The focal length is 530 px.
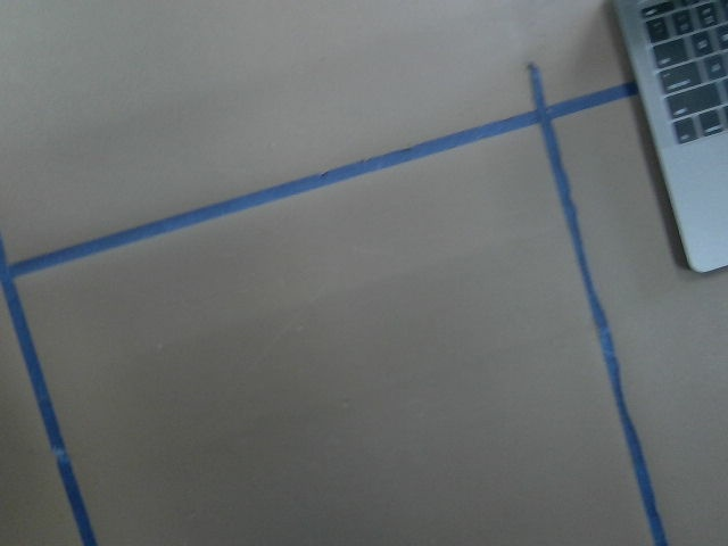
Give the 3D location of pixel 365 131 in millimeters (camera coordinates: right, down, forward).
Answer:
(1, -104, 381)

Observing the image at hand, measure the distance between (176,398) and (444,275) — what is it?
0.696 feet

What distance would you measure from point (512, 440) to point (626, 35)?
30.4 centimetres

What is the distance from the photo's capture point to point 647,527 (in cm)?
39.1

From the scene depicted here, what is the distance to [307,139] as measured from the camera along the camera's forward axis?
0.380 meters

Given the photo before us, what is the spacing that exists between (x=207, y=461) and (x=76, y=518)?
103 mm

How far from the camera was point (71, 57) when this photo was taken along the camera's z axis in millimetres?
374

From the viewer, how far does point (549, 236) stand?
38.6cm

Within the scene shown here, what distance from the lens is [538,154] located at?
0.385 metres

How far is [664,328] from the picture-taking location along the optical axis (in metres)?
0.389

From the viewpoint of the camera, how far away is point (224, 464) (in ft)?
1.254

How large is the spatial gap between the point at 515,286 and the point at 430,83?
0.522 ft

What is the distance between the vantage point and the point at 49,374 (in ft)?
1.239

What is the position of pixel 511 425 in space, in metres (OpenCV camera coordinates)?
(0.107, 0.110, 0.388)

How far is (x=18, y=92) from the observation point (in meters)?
0.374

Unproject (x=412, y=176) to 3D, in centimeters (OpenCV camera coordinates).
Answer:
(3.5, -7.2, 38.3)

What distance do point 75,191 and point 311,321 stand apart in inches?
7.53

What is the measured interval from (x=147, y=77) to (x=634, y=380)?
0.415 meters
